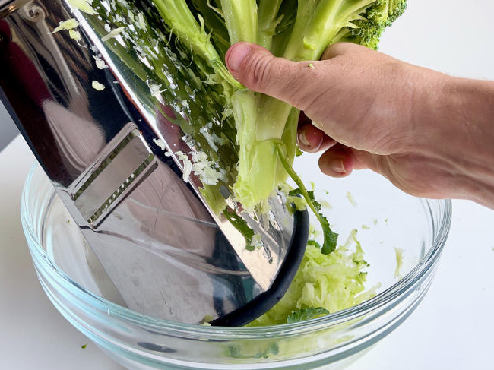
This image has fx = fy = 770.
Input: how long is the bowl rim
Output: 19.9cm
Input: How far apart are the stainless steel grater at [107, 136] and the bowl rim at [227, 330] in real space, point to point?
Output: 11.8cm
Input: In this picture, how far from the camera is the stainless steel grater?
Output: 40.7cm
